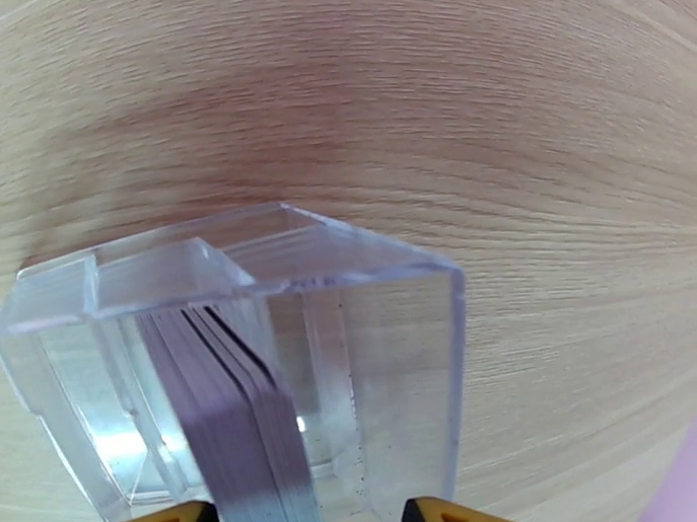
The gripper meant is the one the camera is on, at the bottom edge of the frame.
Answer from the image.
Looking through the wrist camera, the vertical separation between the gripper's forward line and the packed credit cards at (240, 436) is 29 mm up.
